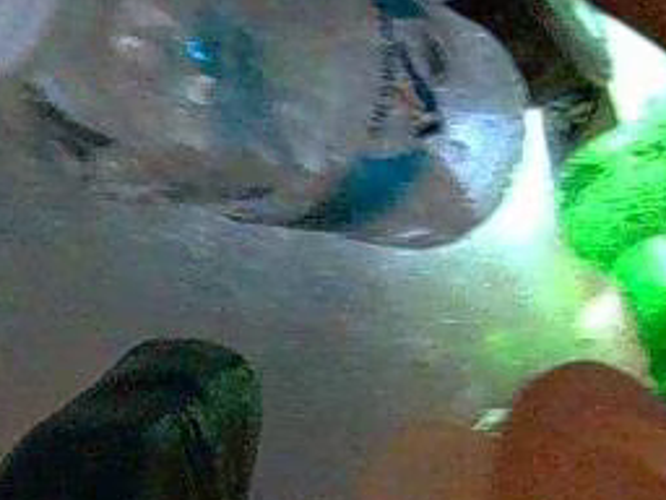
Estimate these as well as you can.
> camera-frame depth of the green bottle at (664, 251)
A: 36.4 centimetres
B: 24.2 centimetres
A
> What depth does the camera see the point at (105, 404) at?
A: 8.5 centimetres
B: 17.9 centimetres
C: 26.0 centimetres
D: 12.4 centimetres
A
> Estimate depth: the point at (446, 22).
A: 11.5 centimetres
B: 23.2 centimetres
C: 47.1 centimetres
B
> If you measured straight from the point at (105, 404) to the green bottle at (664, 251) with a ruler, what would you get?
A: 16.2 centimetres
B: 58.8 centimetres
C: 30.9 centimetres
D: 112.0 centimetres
C
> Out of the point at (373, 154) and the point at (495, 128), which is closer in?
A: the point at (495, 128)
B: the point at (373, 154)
B
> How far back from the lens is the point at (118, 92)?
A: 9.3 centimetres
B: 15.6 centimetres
B
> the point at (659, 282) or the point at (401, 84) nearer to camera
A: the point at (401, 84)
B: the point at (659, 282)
A
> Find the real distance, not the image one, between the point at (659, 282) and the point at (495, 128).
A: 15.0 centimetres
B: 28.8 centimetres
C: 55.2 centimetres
A
